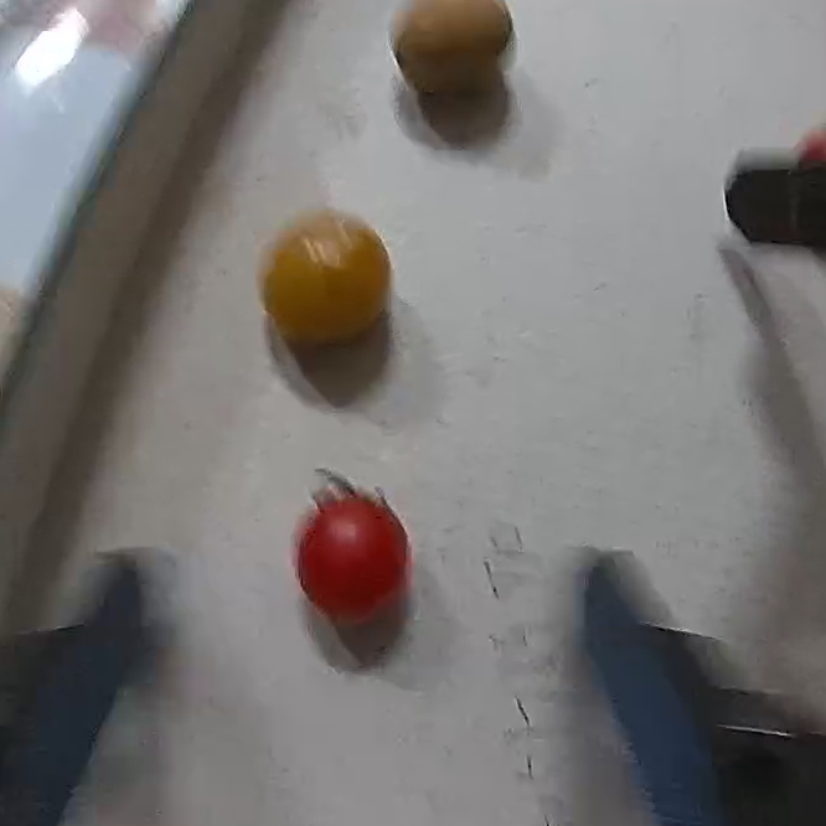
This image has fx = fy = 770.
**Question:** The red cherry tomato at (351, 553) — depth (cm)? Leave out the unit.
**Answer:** 11.6

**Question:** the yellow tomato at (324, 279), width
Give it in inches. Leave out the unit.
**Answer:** 0.9

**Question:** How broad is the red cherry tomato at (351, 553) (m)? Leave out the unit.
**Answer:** 0.019

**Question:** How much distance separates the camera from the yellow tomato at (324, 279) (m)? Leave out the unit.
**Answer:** 0.126

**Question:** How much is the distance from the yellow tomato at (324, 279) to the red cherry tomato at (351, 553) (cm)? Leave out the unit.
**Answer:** 4.5

